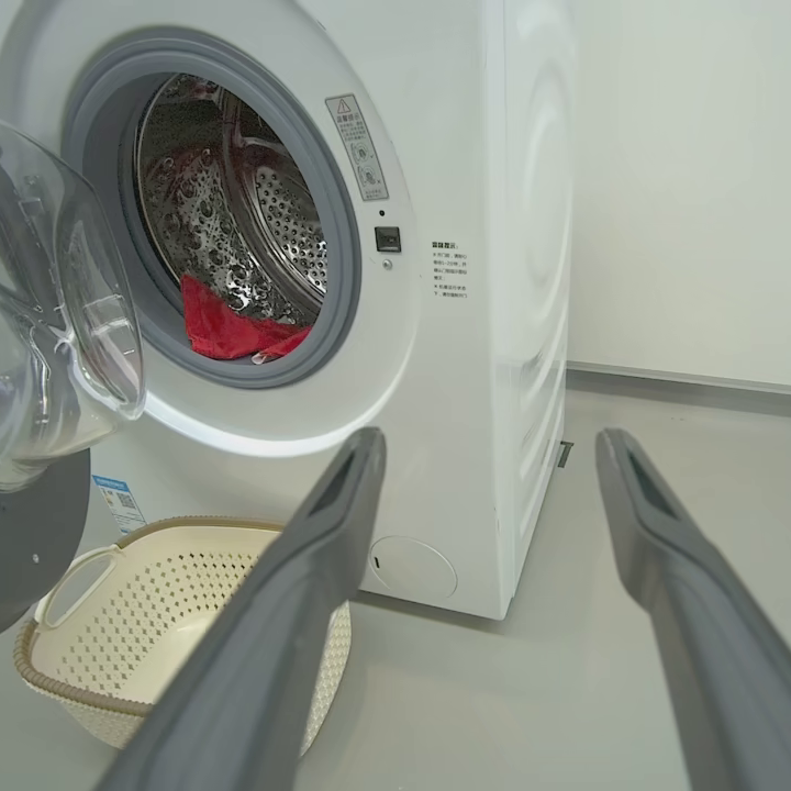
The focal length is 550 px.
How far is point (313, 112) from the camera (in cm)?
42.0
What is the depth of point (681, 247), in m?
0.917
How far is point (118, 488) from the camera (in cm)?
72.5
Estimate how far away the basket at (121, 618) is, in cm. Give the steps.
Actual size ≈ 22.9 cm
Edges: (61, 702), (195, 517)
Size in pixels = √((195 - 61)² + (702 - 517)²) = 228 px
Distance from the camera = focal length × actual size / size in pixels = 550 × 22.9 / 228 = 55.2 cm
